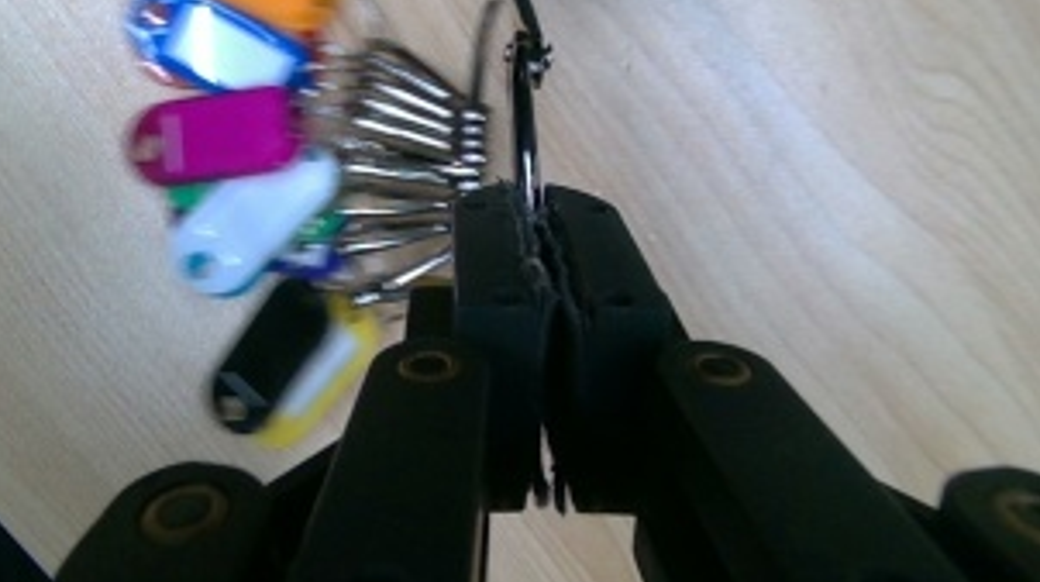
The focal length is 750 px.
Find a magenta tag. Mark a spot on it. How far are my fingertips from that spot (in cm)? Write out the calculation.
Where the fingertips would meet: pixel (526, 267), depth ~ 11.2 cm
Magenta tag: pixel (211, 132), depth ~ 18.4 cm
Ahead = object depth - fingertip depth = 18.4 - 11.2 = 7.2 cm
Right of the fingertips ~ -7.2 cm
Down from the fingertips ~ -2.9 cm
Total distance = sqrt(ahead**2 + right**2 + down**2) = sqrt(7.2**2 + (-7.2)**2 + (-2.9)**2) = 10.6 cm
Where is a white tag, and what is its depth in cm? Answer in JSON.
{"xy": [253, 225], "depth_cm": 18.9}
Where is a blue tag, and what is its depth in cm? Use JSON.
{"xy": [211, 36], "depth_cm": 18.9}
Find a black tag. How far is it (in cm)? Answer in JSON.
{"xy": [270, 370], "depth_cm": 20.4}
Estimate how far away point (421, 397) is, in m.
0.070
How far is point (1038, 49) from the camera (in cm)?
21.3
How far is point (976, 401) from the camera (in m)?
0.231
